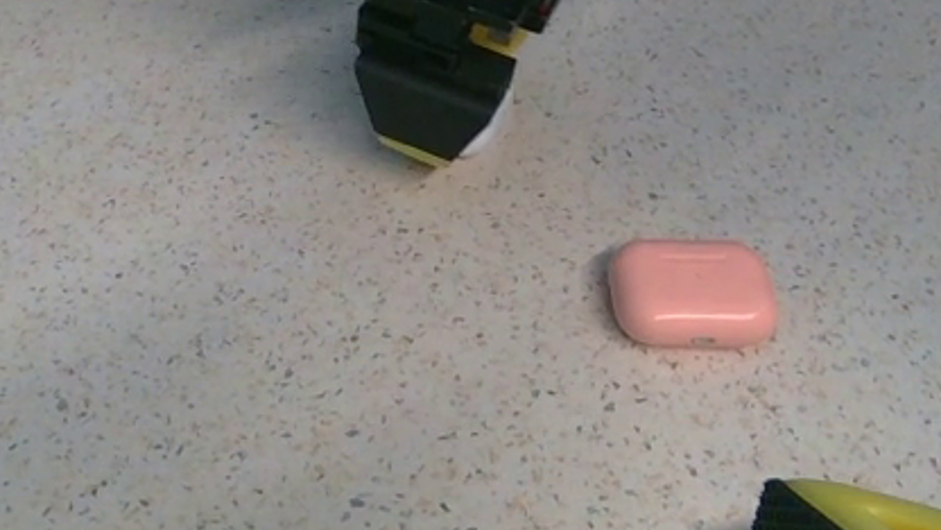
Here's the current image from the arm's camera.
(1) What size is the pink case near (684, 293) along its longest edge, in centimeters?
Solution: 5.9
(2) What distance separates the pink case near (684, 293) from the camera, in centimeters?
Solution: 32.5
